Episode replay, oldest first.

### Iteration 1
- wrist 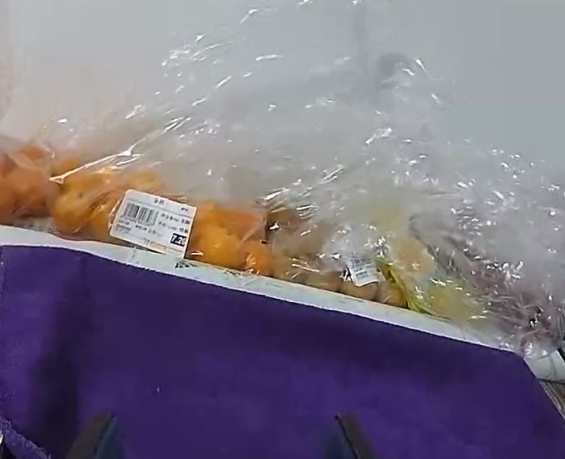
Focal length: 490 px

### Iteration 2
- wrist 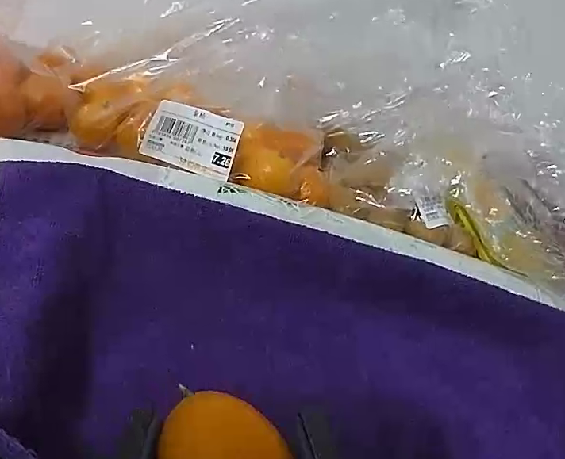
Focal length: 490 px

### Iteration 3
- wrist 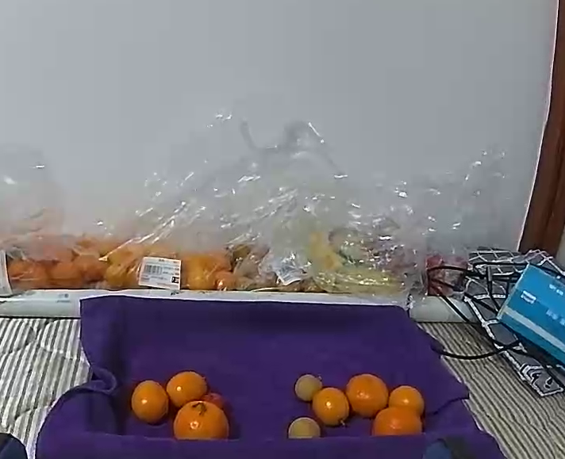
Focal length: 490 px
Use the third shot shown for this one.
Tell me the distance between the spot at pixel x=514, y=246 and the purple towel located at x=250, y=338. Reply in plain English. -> It's about 58 centimetres.
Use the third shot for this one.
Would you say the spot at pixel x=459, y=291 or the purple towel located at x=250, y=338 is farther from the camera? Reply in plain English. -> The spot at pixel x=459, y=291 is the more distant one.
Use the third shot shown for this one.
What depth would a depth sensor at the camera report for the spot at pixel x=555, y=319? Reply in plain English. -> I'd estimate 51 centimetres.
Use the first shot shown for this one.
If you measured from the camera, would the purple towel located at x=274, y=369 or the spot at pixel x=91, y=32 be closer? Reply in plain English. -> The purple towel located at x=274, y=369 is closer.
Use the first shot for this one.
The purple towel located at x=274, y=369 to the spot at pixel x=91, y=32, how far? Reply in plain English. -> Estimated: 29 centimetres.
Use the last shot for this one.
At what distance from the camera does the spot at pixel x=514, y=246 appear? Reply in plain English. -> Maybe 84 centimetres.
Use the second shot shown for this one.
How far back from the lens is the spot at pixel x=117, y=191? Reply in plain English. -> Estimated at 19 centimetres.
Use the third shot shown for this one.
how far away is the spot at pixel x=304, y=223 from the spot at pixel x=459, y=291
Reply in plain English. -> 22 centimetres or so.
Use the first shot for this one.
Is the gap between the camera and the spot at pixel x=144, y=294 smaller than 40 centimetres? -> Yep.
